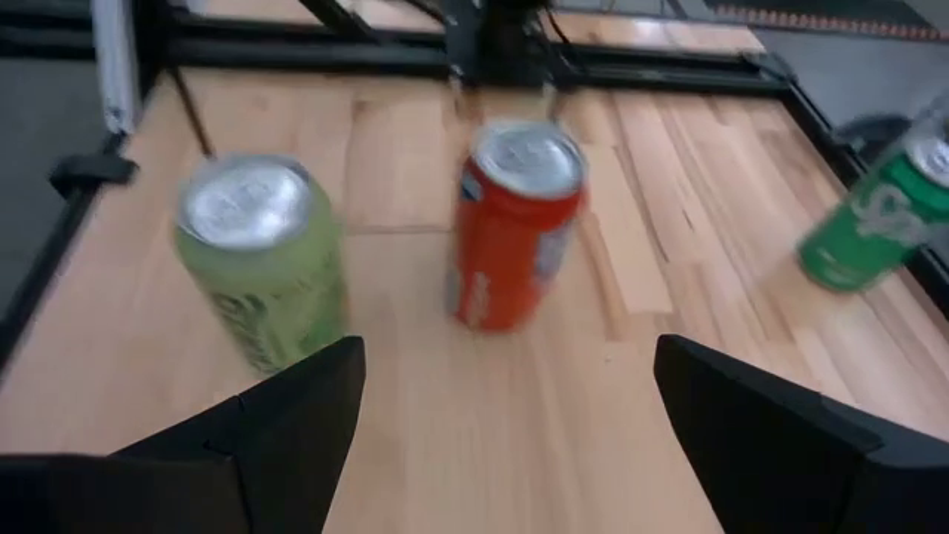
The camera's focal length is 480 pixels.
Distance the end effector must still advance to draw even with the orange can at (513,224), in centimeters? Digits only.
11.9
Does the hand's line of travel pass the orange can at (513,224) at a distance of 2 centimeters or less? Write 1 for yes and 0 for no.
1
